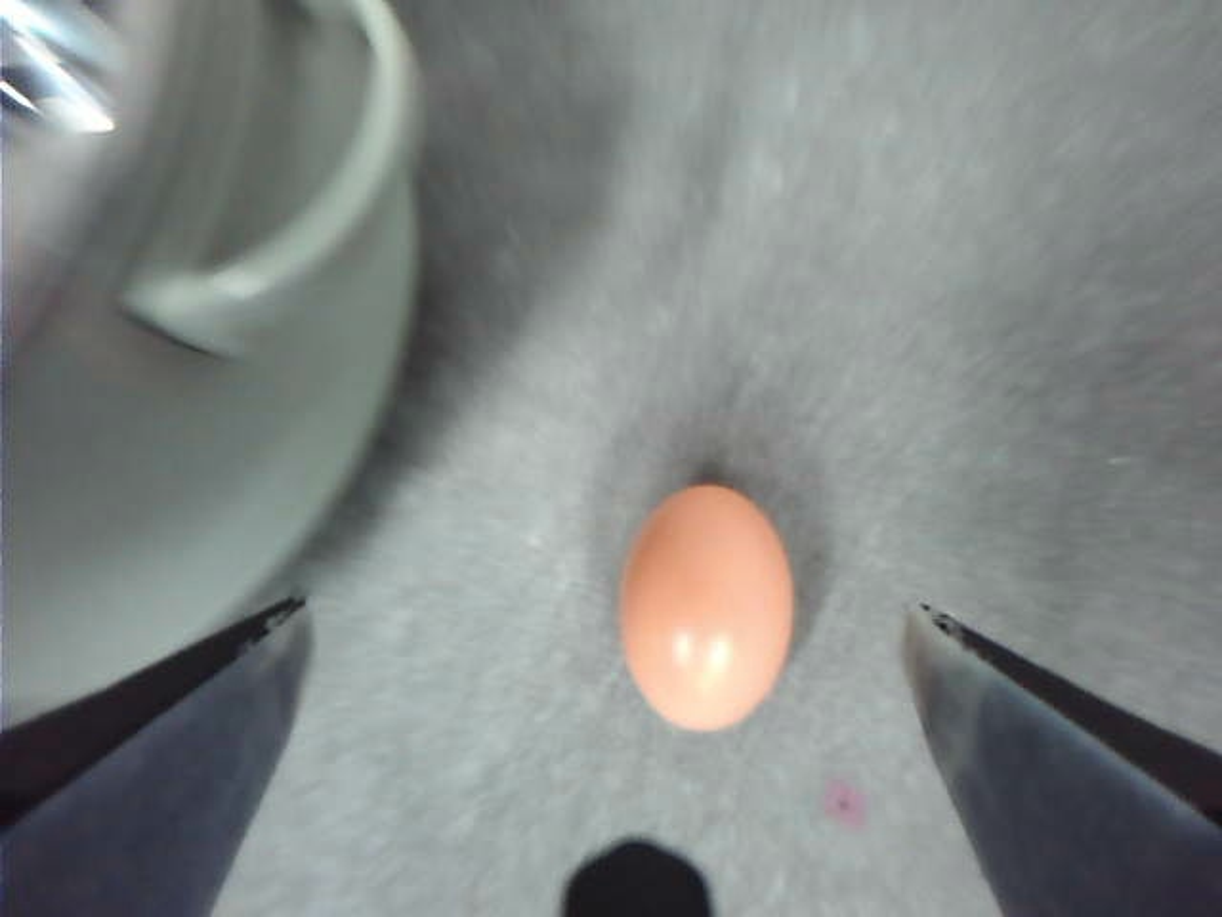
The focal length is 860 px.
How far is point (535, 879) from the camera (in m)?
0.225
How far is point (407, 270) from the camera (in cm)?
22.4
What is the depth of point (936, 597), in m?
0.228
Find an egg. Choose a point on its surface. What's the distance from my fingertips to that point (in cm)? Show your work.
Where the fingertips would meet: at (625, 622), depth ≈ 13.4 cm
Egg: at (707, 587), depth ≈ 19.9 cm
Ahead = object depth - fingertip depth = 19.9 - 13.4 = 6.5 cm
Right of the fingertips ≈ 1.9 cm
Down from the fingertips ≈ 0.5 cm
Straight-line distance = √(ahead² + right² + down²) = √(6.5² + 1.9² + 0.5²) = 6.8 cm
